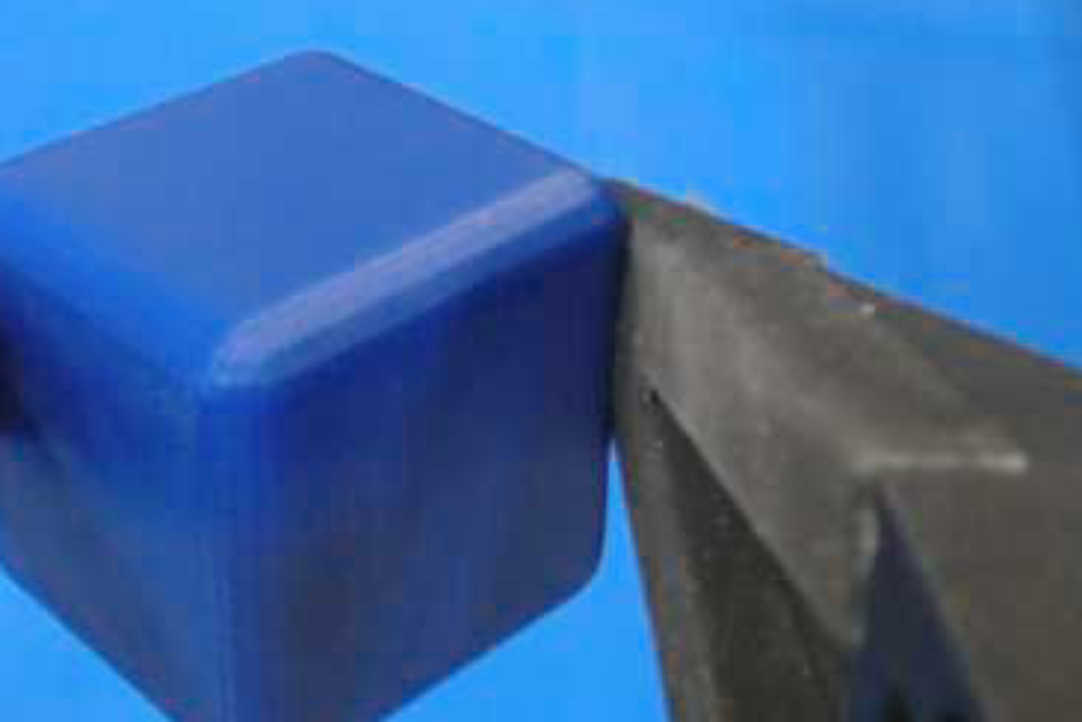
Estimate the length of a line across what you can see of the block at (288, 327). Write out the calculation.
Physical size ≈ 5.3 cm
Opposite edges: (203, 90), (421, 694)
Size in pixels = √((421 − 203)² + (694 − 90)²) = 642 px
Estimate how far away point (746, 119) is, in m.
0.512
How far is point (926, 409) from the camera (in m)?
0.098
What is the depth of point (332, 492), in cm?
13.7
